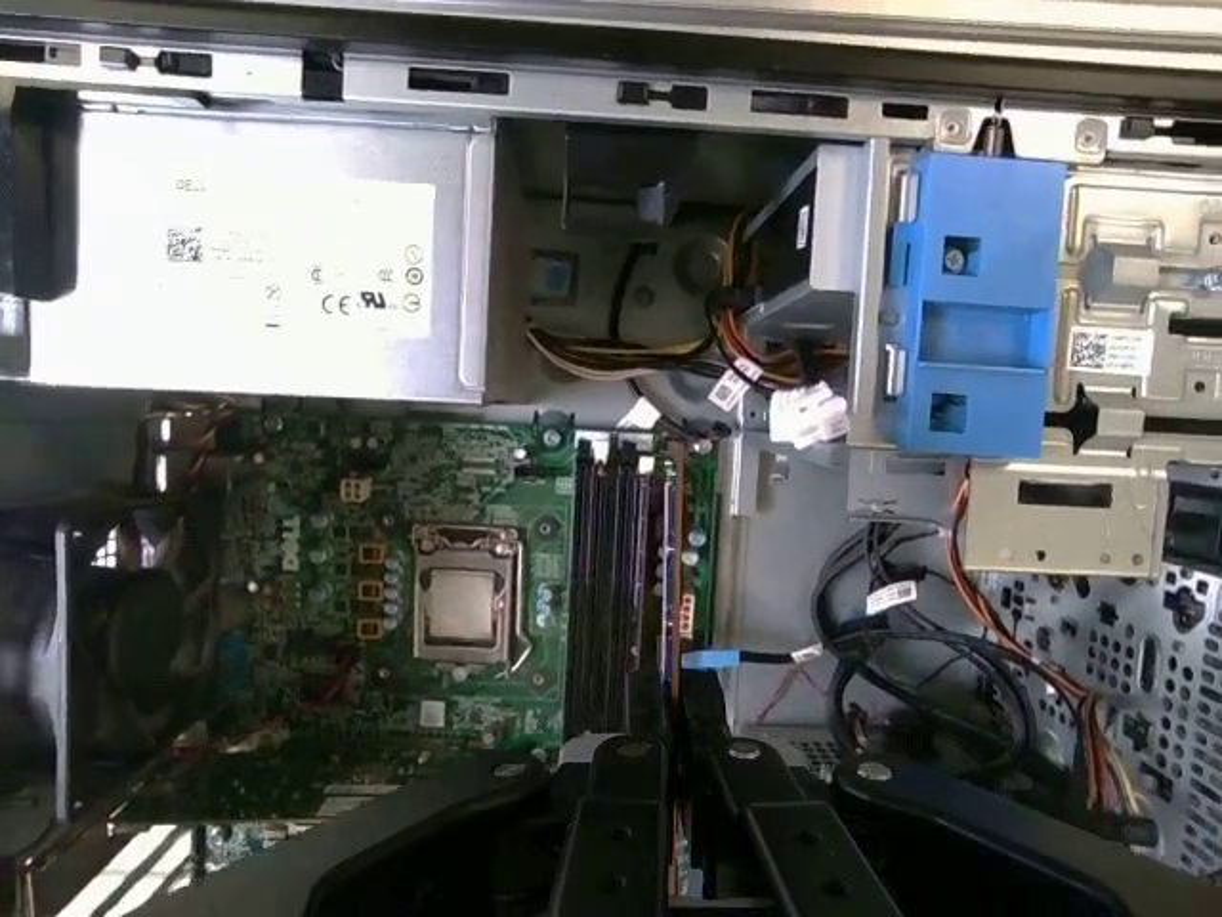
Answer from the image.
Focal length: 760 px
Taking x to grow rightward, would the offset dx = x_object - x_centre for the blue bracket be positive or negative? Positive.
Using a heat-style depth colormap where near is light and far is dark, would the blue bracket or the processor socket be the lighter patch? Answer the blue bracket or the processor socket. The blue bracket.
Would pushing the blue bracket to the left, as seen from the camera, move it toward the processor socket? Yes.
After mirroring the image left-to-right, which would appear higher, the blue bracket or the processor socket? The blue bracket.
